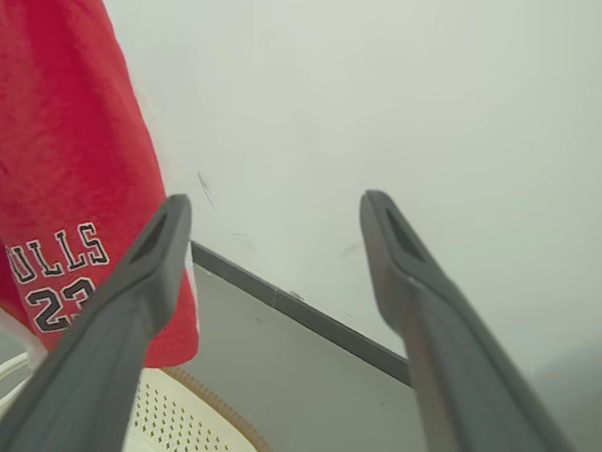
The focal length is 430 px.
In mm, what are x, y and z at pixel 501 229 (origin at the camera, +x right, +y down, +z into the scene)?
(206, 2, 458)

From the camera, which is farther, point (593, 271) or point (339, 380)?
point (339, 380)

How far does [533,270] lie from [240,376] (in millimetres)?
419

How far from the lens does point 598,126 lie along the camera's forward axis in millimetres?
370

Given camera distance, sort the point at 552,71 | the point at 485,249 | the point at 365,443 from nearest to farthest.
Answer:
the point at 552,71 → the point at 485,249 → the point at 365,443

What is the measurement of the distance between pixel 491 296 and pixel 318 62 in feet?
1.06

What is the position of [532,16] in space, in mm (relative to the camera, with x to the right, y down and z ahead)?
(191, -172, 350)

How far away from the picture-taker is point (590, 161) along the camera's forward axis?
38.7 centimetres

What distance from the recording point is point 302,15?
0.44 m

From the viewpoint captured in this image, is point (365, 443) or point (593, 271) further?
point (365, 443)

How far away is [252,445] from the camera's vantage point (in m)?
0.41

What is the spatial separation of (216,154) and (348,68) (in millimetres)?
247

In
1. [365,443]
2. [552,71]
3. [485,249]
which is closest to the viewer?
[552,71]

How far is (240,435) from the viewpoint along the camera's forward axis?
41.1 centimetres

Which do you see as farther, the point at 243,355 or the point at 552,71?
the point at 243,355

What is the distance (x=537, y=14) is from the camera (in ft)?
1.14

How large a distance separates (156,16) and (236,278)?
0.43 meters

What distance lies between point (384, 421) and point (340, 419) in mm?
61

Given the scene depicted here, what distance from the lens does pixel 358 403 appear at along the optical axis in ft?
2.12

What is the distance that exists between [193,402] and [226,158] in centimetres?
32.5

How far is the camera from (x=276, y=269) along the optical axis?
2.195ft

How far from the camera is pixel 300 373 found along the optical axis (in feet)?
2.22

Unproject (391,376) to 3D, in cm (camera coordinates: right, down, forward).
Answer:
(14.1, 23.1, 69.4)
